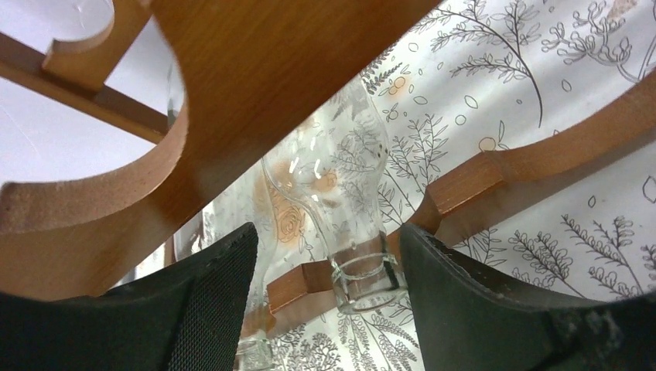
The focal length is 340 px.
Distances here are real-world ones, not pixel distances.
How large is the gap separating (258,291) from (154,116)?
20.5 centimetres

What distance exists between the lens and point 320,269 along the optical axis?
16.4 cm

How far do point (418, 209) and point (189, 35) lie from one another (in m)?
0.114

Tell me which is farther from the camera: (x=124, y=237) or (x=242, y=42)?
(x=124, y=237)

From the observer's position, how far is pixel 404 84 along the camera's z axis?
0.217 meters

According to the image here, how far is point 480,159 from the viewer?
0.123 m

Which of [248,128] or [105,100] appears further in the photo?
[105,100]

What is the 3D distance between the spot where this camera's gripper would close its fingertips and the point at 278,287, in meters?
0.043

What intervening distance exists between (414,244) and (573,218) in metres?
0.068

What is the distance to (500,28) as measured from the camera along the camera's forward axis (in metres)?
0.186

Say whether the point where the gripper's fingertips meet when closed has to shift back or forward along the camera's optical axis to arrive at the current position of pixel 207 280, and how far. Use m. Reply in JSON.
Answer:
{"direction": "back", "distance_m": 0.059}

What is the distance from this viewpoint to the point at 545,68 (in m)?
0.162

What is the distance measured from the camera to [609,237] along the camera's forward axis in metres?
0.125

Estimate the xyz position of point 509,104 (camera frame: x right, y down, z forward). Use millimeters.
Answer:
(90, -43, 167)

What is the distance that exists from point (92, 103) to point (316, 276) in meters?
0.240

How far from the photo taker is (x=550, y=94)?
0.156 meters

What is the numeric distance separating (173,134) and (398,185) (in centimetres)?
13.7

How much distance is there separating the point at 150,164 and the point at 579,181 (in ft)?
0.517

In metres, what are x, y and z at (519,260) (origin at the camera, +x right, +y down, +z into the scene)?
(0.080, 0.030, 0.141)

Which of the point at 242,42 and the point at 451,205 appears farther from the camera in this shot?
the point at 451,205

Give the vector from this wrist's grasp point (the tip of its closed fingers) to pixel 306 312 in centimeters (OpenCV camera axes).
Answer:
(-1.2, 4.9, 3.2)

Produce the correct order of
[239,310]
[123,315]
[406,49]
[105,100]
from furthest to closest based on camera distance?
[105,100] → [406,49] → [239,310] → [123,315]

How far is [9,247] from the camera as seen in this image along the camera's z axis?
3.27 inches

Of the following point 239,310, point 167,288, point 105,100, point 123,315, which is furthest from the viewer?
point 105,100

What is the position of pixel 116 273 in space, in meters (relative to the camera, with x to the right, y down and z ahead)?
(-0.069, 0.027, 0.106)

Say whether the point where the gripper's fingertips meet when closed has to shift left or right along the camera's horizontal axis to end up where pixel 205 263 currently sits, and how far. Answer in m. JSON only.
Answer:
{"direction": "left", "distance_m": 0.035}

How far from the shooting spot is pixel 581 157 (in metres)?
0.122
